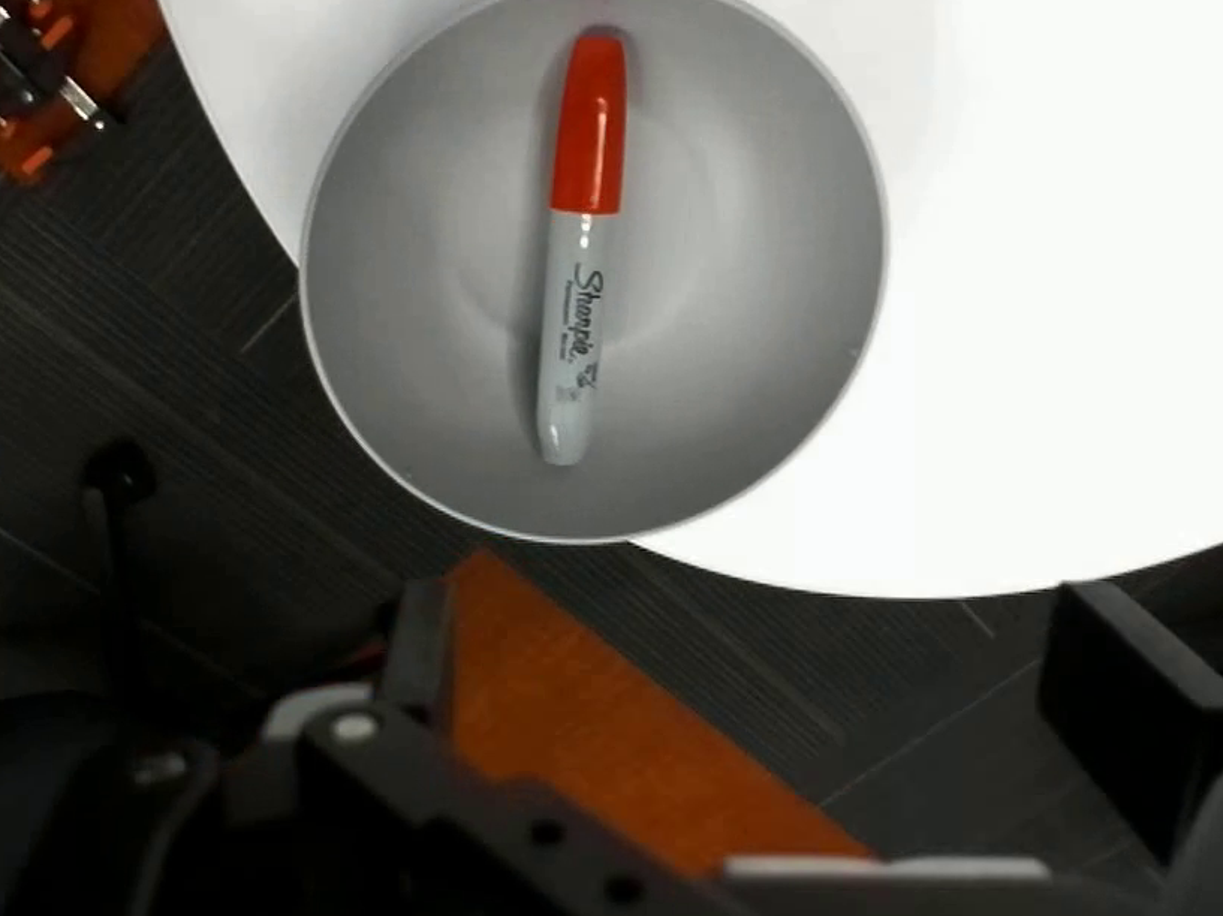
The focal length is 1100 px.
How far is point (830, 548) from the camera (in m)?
0.451
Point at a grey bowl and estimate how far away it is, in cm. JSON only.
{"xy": [779, 300], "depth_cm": 36.2}
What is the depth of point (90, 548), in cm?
130.2
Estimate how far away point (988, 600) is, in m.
1.421
